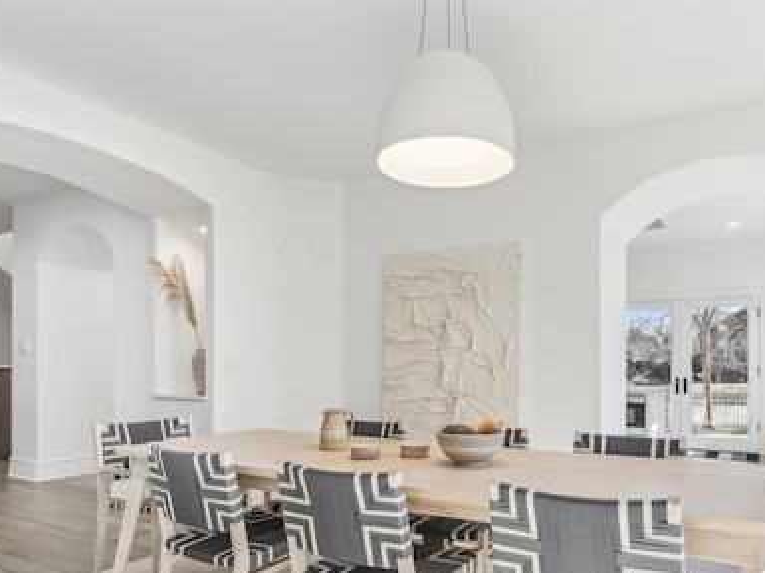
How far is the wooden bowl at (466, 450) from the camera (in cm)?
213.3
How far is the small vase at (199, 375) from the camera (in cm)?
508.2
